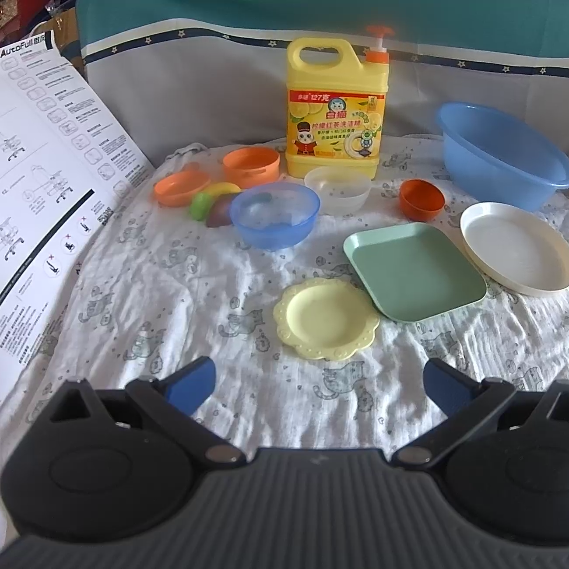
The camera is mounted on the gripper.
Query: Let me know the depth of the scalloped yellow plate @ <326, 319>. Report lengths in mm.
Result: 312
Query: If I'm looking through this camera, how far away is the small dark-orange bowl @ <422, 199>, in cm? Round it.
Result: 45
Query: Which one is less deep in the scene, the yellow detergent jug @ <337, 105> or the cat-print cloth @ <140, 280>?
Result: cat-print cloth
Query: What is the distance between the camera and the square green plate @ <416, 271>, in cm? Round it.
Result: 37
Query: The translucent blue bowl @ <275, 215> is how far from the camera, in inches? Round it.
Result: 17
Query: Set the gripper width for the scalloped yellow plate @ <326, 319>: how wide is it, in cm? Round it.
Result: 10
